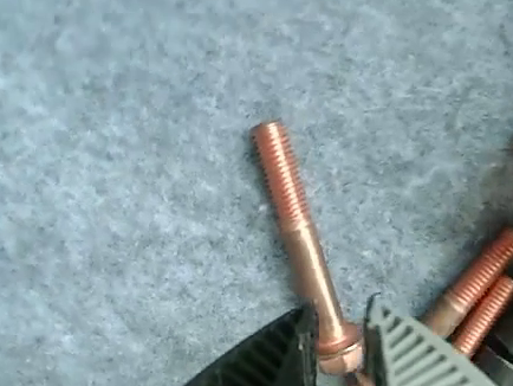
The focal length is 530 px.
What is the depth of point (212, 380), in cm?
10.1
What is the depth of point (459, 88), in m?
0.153
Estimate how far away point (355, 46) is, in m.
0.147
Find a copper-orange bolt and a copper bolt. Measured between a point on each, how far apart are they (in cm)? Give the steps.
Copper-orange bolt: at (475, 281), depth ≈ 16.6 cm
Copper bolt: at (339, 341), depth ≈ 16.7 cm
Difference in the image plane ≈ 4.6 cm
Depth difference = 16.7 − 16.6 = 0.1 cm
Total distance = √(difference in the image plane² + depth difference²) = √(4.6² + 0.1²) = 4.6 cm
